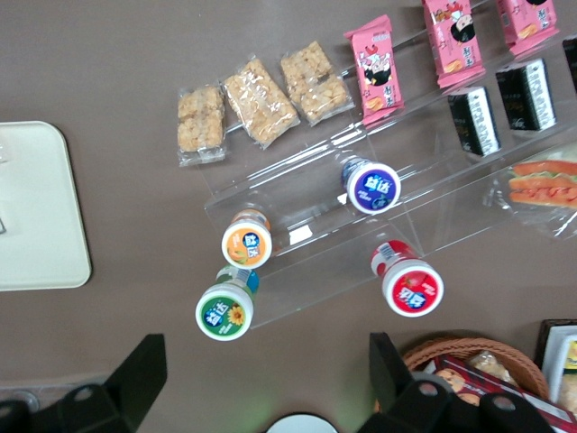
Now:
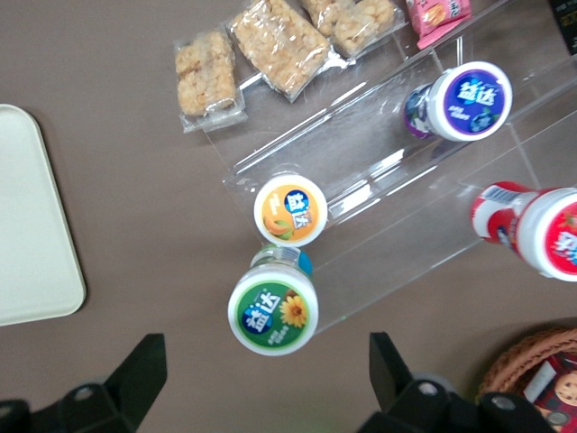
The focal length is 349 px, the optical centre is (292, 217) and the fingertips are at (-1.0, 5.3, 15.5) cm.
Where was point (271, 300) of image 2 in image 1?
[223, 307]
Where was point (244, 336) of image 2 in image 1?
[204, 326]
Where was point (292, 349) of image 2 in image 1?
[233, 337]
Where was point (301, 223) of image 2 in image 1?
[253, 254]
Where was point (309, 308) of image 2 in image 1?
[246, 314]
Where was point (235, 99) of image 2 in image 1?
[221, 145]
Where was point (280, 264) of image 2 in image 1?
[232, 285]
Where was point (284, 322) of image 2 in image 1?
[229, 321]
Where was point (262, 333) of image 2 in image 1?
[216, 326]
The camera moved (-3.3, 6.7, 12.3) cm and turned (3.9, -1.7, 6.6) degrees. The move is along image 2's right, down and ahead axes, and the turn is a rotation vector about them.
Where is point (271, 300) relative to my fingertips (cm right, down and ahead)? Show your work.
In image 1: (223, 307)
Lens distortion: small
With the camera's turn undone = (223, 307) rotated by (-3.9, 1.7, -6.6) degrees = (245, 339)
Shift in y = 339 − 300 = 39 px
Pixels from centre = 339 − 217 = 122 px
Depth = (focal length × move down − pixels from centre × move ahead) ÷ shift = (349 × 6.7 − 122 × 12.3) ÷ 39 = (2338.3 − 1500.6) ÷ 39 = 837.7 ÷ 39 = 21.5 cm
Right of the camera = (x − centre x) × depth ÷ focal length = (271 − 292) × 21.5 ÷ 349 = -1.3 cm
Down from the camera = (y − centre y) × depth ÷ focal length = (300 − 217) × 21.5 ÷ 349 = 5.1 cm
Offset = (right, down, depth) − fingertips = (-1.3, 5.1, 21.5) − (-1.0, 5.3, 15.5) = (-0.3, -0.2, 6.0) cm
Between the fingers? no
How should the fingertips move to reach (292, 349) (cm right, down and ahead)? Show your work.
In image 1: (233, 337)
Lens distortion: small
With the camera's turn undone = (233, 337) rotated by (-3.9, 1.7, -6.6) degrees = (258, 369)
Shift in x = 258 − 292 = -34 px
Pixels from centre = 258 − 292 = -34 px
Depth = (focal length × move right − pixels from centre × move ahead) ÷ shift = (349 × (-3.3) − (-34) × 12.3) ÷ (-34) = (-1151.7 − (-418.2)) ÷ (-34) = -733.5 ÷ (-34) = 21.6 cm
Right of the camera = (x − centre x) × depth ÷ focal length = (292 − 292) × 21.6 ÷ 349 = 0.0 cm
Down from the camera = (y − centre y) × depth ÷ focal length = (349 − 217) × 21.6 ÷ 349 = 8.2 cm
Offset = (right, down, depth) − fingertips = (0.0, 8.2, 21.6) − (-1.0, 5.3, 15.5) = (1.0, 2.9, 6.1) cm
Between the fingers? no
